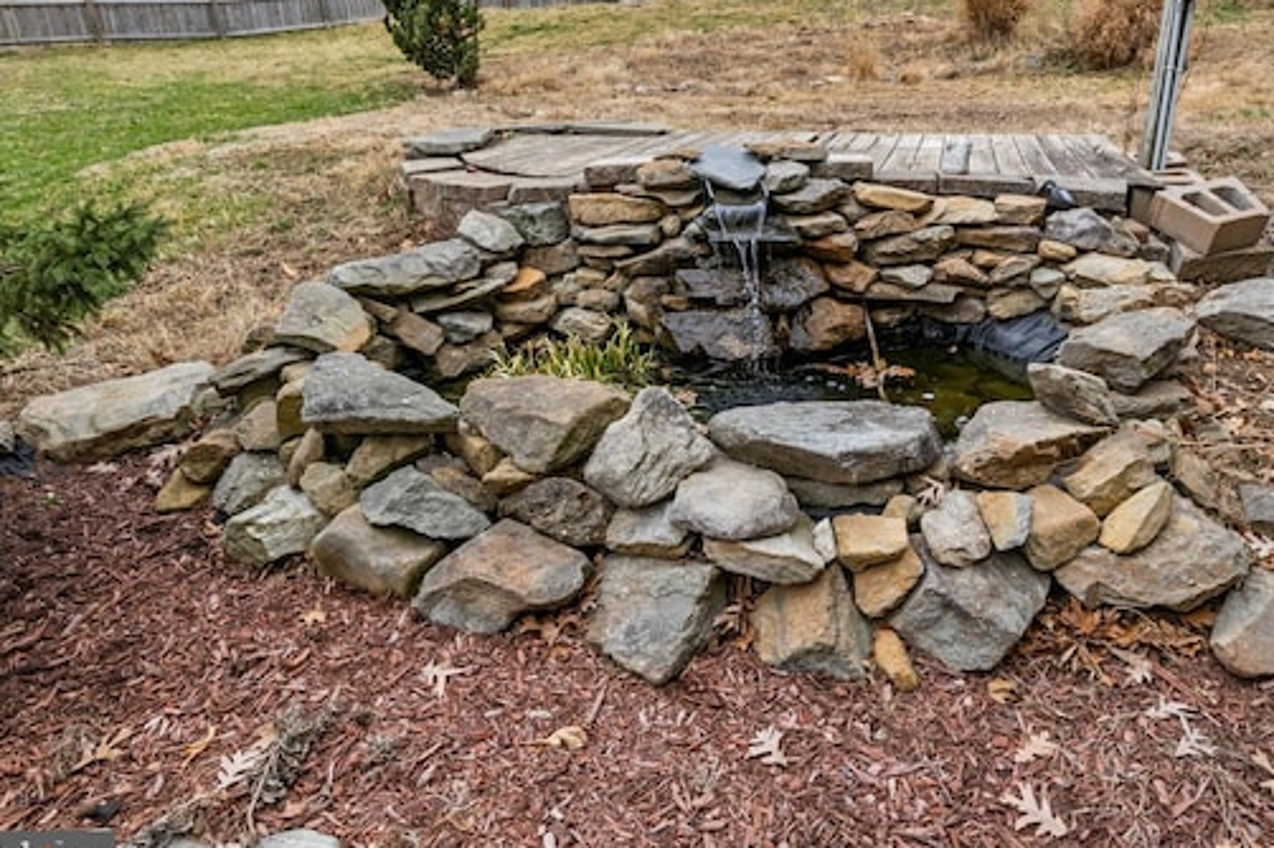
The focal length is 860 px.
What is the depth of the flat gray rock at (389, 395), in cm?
217.0
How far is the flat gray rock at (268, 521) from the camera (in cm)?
208.4
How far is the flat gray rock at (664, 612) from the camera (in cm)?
188.3
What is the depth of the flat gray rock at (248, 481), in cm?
224.8
